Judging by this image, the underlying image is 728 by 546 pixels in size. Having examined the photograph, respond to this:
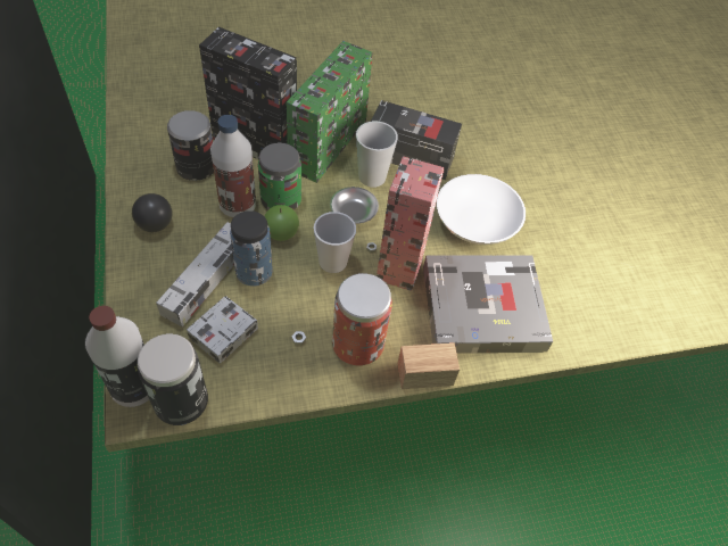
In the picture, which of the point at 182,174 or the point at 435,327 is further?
the point at 182,174

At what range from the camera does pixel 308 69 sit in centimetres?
147.6

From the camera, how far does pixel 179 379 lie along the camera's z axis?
0.90 m

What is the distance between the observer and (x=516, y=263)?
1170mm

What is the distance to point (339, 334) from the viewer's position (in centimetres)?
102.3

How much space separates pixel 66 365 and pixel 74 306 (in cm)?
19.1

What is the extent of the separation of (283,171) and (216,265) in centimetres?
19.3

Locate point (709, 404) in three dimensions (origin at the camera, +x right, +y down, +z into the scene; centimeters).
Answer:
(92.1, 35.1, 184.3)

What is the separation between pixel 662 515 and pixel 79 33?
246.1 cm

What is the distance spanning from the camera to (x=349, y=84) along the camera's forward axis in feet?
4.02

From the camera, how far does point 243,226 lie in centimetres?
105.4

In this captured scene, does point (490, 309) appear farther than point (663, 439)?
No

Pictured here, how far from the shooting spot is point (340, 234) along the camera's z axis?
1.17m

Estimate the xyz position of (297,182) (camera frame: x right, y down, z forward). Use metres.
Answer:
(-0.115, -0.156, 1.195)

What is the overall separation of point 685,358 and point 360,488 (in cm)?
98.2

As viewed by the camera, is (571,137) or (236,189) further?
(571,137)

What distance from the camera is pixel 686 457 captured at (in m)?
1.75
